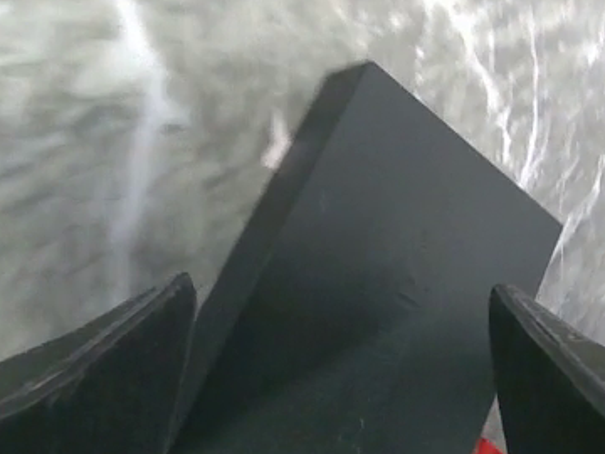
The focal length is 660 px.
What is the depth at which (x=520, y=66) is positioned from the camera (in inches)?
9.99

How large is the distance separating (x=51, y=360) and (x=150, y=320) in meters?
0.03

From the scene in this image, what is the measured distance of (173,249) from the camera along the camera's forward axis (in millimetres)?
191

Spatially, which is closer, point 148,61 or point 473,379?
point 148,61

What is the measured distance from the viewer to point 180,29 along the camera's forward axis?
19.0 centimetres

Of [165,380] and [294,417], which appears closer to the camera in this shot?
[165,380]

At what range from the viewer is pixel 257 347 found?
0.18m

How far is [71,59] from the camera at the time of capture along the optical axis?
177 millimetres

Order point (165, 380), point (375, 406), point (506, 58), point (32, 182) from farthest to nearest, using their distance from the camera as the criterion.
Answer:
point (506, 58) → point (375, 406) → point (32, 182) → point (165, 380)

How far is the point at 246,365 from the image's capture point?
0.575 ft

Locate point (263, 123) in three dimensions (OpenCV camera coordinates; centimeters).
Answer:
(-1.2, -3.2, 20.2)

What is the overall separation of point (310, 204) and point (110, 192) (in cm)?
5.4

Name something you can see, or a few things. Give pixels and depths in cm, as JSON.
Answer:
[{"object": "box", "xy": [352, 367], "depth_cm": 19.1}]

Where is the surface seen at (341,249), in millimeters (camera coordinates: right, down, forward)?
(12, 6, 189)

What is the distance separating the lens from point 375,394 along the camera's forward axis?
19.5 centimetres

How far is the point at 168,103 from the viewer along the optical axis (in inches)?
7.43

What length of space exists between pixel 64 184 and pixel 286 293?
0.211ft

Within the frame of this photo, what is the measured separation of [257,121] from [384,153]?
0.04 metres
